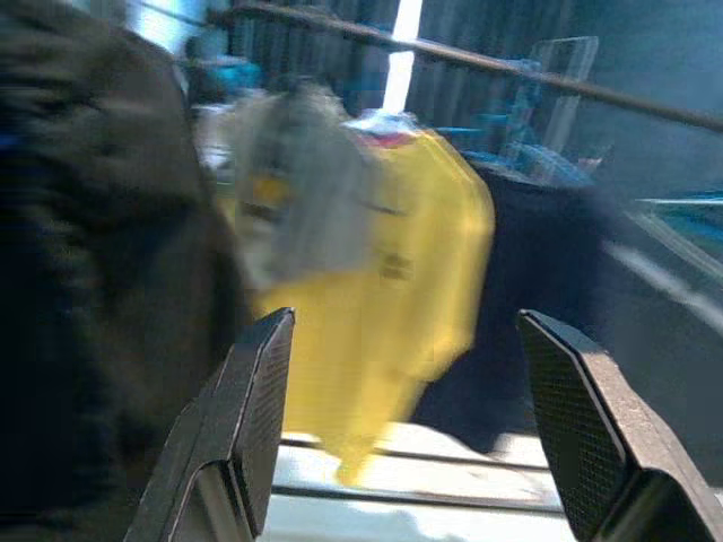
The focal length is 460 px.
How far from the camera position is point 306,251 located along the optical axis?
1.794 feet

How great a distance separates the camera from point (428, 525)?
2.881 ft

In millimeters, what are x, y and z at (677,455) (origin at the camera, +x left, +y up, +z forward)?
(-48, -29, 68)

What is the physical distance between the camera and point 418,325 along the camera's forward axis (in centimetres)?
52.2

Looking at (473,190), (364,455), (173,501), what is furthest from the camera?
(364,455)

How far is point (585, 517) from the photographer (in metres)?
0.079

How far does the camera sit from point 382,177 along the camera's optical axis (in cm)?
48.7

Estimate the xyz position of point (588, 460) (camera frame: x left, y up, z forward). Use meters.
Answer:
(-0.039, -0.033, 0.077)

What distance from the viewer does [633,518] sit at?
0.070 m

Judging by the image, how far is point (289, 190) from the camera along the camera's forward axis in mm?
541

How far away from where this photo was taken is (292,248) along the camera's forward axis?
0.555 meters

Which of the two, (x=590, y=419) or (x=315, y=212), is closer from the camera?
(x=590, y=419)

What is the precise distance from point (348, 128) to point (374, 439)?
40.9 centimetres

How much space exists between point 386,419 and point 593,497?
0.551 metres

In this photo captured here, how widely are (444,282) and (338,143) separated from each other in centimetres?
19.0

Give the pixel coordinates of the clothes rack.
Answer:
[451,57]

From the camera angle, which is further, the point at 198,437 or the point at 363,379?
the point at 363,379

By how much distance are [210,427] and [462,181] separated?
1.382ft
